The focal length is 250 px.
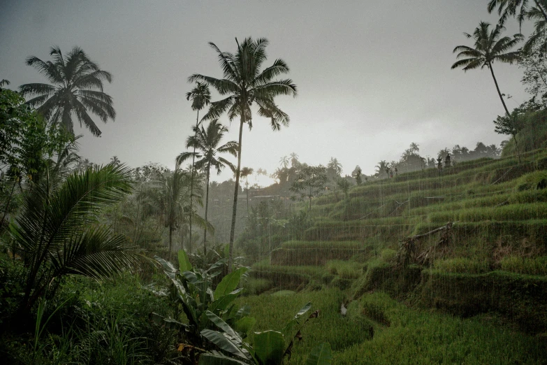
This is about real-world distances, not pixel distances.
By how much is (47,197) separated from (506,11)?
77.3 feet

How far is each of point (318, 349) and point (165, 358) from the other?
9.51ft

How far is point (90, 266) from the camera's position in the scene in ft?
13.0

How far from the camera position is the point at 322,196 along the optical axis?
3856 centimetres

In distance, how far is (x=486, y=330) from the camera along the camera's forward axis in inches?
210

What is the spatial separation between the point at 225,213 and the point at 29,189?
47270 millimetres

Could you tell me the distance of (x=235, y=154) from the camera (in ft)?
58.2

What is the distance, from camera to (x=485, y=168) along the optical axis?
68.3ft

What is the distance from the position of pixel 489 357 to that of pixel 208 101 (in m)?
15.4

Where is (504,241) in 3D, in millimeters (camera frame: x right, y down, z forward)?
(6833, 1744, 7281)

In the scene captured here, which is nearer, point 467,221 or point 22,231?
point 22,231

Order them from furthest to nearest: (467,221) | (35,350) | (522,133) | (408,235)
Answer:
(522,133)
(408,235)
(467,221)
(35,350)

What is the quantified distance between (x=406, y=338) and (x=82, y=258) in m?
6.72

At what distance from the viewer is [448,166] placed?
84.5 feet

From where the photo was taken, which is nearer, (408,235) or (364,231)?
(408,235)

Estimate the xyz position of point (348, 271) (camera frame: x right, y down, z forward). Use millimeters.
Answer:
(3861, 4558, 12609)

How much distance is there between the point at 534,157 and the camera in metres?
16.7

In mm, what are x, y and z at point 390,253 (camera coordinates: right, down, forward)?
(4703, 2842, 9875)

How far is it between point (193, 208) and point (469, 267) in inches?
961

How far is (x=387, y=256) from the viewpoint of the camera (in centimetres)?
979

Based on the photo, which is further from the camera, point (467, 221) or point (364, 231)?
point (364, 231)

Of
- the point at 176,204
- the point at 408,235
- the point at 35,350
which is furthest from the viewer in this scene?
the point at 176,204

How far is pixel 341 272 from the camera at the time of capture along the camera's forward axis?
41.9 feet
